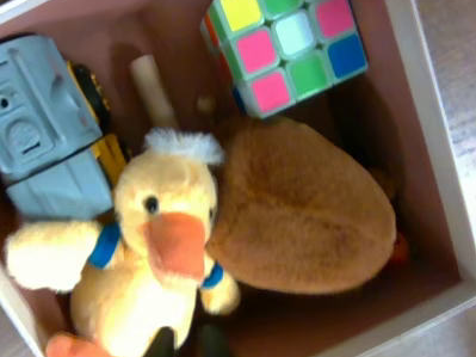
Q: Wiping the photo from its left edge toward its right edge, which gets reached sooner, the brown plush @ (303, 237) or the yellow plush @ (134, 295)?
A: The yellow plush.
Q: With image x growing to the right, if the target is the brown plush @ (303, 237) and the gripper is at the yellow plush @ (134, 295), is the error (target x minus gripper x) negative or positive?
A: Positive.
